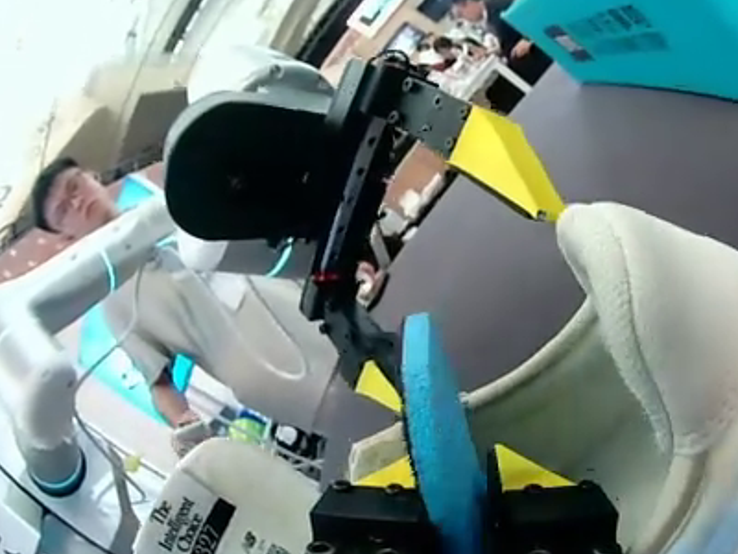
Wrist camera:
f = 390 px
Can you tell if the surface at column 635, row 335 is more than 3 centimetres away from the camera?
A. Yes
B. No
A.

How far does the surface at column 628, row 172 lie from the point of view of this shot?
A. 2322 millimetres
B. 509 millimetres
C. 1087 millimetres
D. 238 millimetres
D.

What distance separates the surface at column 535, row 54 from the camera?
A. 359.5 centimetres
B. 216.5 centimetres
B.

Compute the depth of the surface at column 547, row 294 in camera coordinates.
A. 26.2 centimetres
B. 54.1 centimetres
A.

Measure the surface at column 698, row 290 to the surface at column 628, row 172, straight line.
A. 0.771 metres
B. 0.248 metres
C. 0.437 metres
B.

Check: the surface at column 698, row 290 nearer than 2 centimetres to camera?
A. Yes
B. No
B.

